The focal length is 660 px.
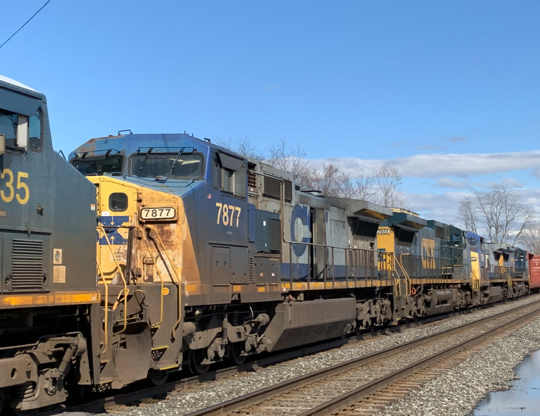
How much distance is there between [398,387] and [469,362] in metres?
3.32

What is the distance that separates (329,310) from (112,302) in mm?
7044

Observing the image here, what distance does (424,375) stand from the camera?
11086 millimetres

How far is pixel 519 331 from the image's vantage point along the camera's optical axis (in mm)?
19093

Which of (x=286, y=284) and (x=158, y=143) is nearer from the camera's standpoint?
(x=158, y=143)

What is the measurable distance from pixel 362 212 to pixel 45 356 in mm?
12234

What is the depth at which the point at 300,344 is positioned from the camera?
43.2 feet

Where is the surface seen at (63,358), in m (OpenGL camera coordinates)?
(-2.17, -1.59, -7.02)

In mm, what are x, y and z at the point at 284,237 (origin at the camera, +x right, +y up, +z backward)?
(288, -601, -13330)

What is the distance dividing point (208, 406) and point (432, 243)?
18.4 m

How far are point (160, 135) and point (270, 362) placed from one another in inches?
196

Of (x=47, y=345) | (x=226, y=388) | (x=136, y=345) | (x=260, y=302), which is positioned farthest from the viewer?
(x=260, y=302)

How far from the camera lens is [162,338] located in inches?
342

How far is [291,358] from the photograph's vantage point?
13.4m

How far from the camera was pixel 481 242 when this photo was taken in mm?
33573

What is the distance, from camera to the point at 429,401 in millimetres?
8998

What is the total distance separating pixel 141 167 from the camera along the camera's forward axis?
10.2 metres

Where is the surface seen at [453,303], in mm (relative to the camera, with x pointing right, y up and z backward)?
(7318, -3802, -25887)

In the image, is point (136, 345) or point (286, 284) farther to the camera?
point (286, 284)

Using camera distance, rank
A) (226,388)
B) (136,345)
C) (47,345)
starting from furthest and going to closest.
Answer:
(226,388), (136,345), (47,345)

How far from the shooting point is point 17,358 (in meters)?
6.42

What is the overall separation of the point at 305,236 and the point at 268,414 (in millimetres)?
6965

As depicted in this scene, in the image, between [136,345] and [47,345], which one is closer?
[47,345]
